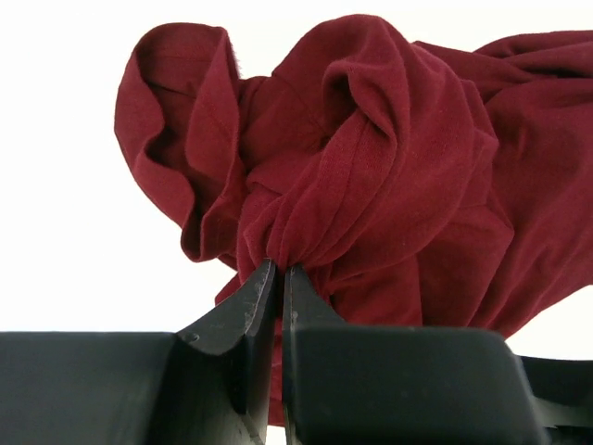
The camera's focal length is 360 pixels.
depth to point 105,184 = 23.4 centimetres
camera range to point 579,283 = 24.2 centimetres
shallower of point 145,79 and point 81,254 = Point 145,79
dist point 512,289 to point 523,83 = 12.5 centimetres
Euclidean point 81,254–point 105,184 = 5.3 centimetres
